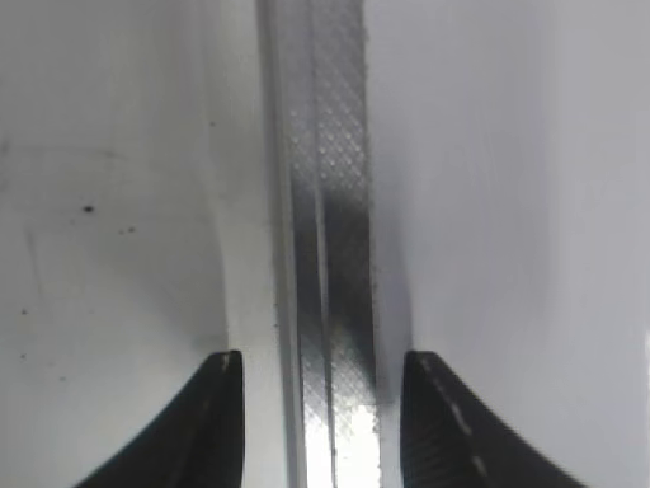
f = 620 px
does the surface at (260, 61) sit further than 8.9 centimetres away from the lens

yes

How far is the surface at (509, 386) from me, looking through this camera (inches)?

6 inches

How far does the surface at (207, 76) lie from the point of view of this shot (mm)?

126 millimetres

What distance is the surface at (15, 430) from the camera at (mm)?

133 millimetres

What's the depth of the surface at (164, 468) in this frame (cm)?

8 centimetres

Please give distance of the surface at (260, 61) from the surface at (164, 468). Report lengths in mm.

82 millimetres

